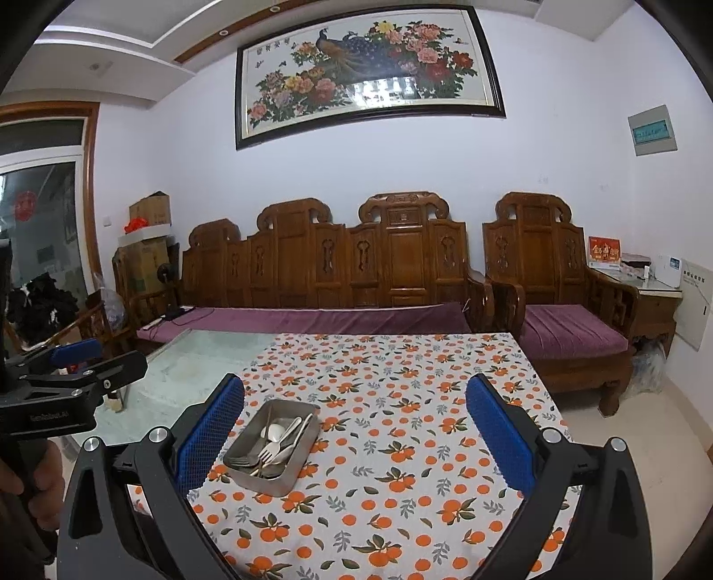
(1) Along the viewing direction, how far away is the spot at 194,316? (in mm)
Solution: Approximately 1700 millimetres.
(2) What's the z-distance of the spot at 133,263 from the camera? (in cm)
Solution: Somewhere near 163.8 centimetres.
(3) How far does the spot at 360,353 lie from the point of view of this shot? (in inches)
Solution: Close to 33.2 inches.
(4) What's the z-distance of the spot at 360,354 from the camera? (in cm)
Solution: Roughly 83.6 centimetres.
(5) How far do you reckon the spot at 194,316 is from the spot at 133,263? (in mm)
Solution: Roughly 751 millimetres.
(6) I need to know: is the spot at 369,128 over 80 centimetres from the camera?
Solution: yes
